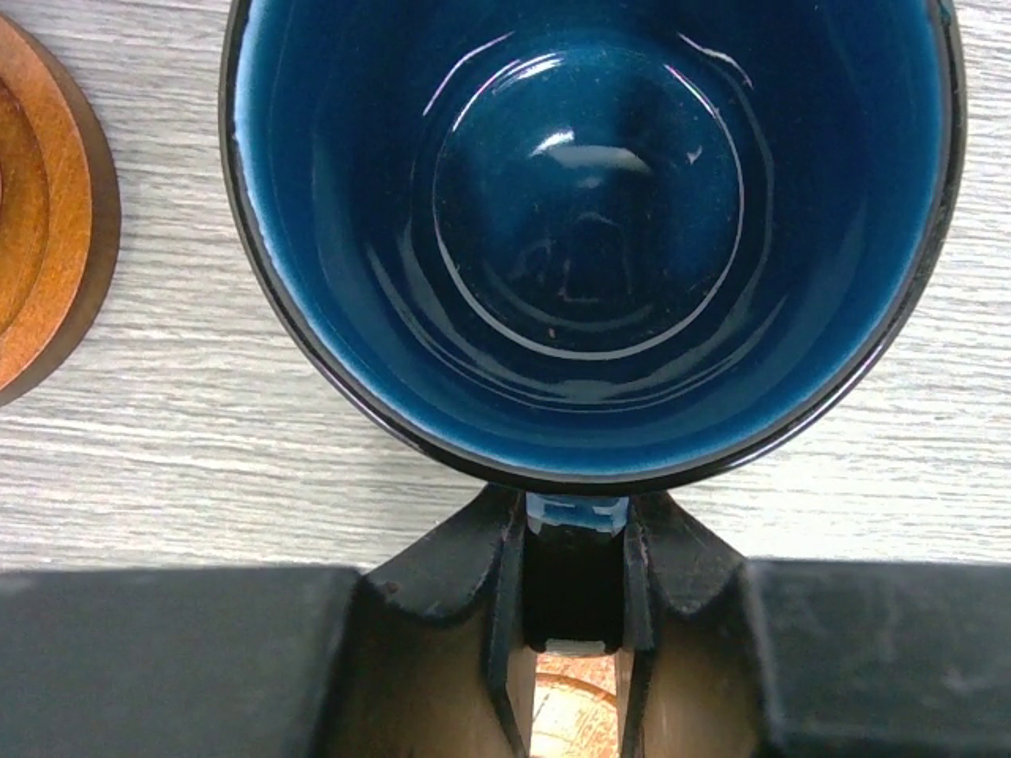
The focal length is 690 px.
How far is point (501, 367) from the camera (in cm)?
14.8
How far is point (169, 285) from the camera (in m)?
0.170
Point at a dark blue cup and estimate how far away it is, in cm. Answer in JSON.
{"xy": [591, 204], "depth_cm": 16.2}
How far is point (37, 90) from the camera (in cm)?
15.5
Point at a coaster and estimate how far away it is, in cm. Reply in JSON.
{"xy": [0, 327], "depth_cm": 15.9}
